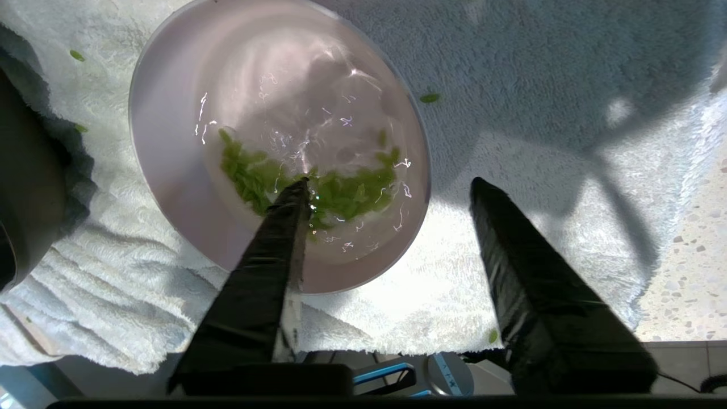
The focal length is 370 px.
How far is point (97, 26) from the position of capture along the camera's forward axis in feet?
0.589

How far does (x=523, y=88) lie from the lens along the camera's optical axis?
13.7 cm

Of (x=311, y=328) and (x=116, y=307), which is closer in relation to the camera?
(x=311, y=328)

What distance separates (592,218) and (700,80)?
0.195ft

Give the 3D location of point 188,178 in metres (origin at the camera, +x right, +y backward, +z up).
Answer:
(-0.079, -0.165, 0.014)

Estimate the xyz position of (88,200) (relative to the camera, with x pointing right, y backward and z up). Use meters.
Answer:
(-0.192, -0.252, 0.006)

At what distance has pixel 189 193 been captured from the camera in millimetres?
166

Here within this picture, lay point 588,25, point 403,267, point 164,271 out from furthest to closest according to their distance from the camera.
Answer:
1. point 164,271
2. point 403,267
3. point 588,25

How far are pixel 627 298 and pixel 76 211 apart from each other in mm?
338

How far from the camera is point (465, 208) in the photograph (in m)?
0.169

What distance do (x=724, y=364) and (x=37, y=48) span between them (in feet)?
5.641

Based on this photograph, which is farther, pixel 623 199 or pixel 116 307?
pixel 116 307

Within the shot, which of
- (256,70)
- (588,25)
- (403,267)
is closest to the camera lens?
(588,25)

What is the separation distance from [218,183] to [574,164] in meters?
0.156

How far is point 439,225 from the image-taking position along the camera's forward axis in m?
0.176

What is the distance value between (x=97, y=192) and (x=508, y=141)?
10.26 inches

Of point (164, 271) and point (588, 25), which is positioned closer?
point (588, 25)

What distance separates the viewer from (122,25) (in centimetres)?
17.6

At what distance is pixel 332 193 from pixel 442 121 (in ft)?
0.191

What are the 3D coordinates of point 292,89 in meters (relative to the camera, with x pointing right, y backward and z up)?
(-0.030, -0.153, 0.050)

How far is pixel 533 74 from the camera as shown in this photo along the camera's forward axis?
134mm

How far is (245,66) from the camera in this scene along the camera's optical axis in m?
0.153

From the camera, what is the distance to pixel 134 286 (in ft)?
0.941
